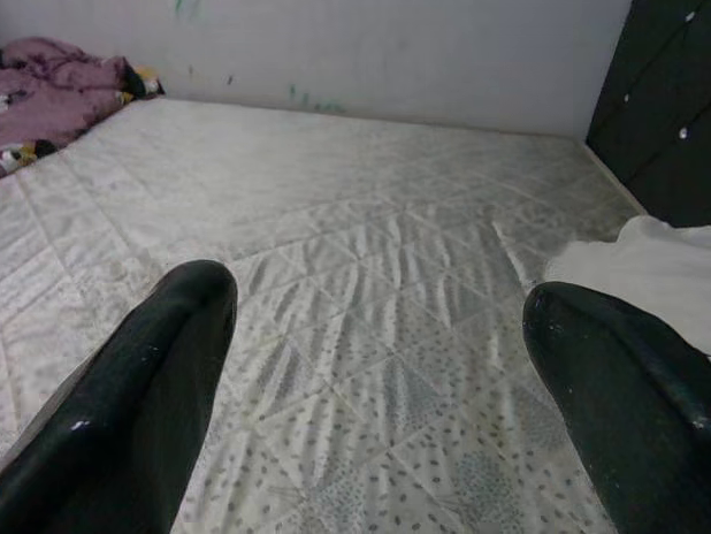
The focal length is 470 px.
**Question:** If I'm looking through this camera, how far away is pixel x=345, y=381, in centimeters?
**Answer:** approximately 54.3 cm

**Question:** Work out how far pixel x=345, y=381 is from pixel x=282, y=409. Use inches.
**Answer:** approximately 3.2 in

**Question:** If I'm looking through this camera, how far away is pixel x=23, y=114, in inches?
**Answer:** approximately 43.7 in

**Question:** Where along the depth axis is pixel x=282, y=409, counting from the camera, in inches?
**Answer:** approximately 19.9 in

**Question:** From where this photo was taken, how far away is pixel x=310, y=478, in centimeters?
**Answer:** approximately 44.3 cm

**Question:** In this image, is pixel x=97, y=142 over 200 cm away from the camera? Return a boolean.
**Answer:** false

